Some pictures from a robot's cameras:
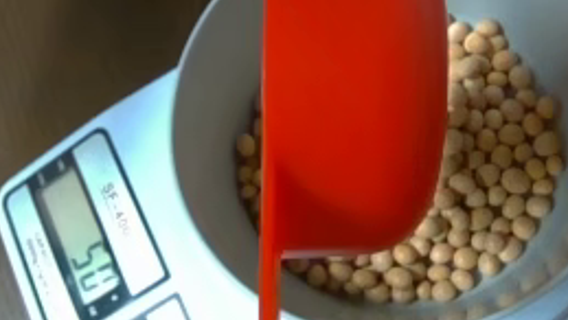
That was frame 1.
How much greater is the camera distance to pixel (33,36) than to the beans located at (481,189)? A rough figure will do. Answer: Something like 118 millimeters.
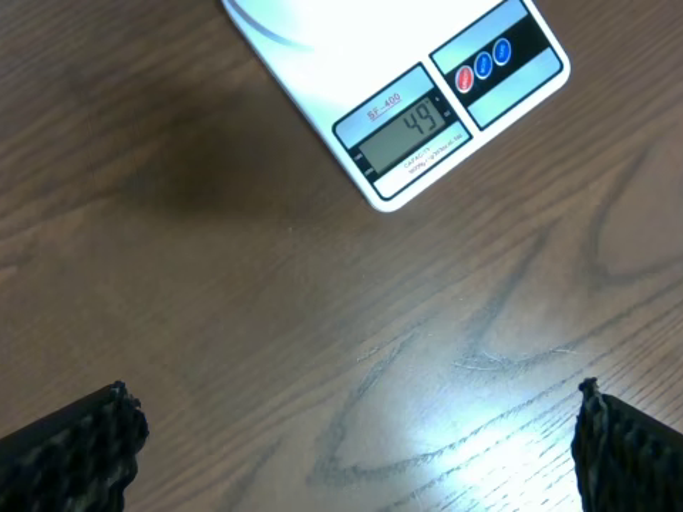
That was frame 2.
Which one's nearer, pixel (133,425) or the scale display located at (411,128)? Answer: Pixel (133,425) is closest.
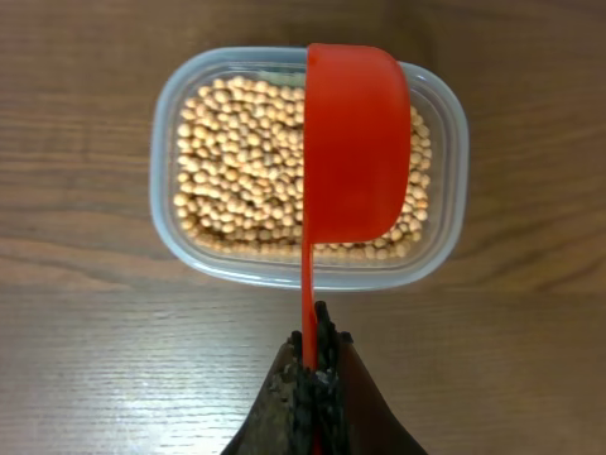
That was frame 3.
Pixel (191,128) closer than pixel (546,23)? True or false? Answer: True.
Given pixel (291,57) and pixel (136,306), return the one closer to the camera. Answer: Pretty sure it's pixel (291,57).
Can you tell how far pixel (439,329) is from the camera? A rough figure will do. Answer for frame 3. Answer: About 290 millimeters from the camera.
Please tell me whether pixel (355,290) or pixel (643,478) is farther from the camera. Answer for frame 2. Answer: That would be pixel (355,290).
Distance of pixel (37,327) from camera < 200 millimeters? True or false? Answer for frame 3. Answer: False.
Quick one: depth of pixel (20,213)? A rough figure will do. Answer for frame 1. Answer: 279 millimeters.
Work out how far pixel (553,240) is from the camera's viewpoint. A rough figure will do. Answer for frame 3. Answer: It's roughly 292 millimeters from the lens.
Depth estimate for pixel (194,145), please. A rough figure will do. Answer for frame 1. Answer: About 201 millimeters from the camera.
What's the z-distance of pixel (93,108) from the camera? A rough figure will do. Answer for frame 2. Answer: It's 293 millimeters away.
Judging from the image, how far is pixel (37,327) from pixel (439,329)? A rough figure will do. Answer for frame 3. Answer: Just about 276 millimeters.
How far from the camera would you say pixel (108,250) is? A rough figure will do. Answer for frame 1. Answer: Its depth is about 261 millimeters.
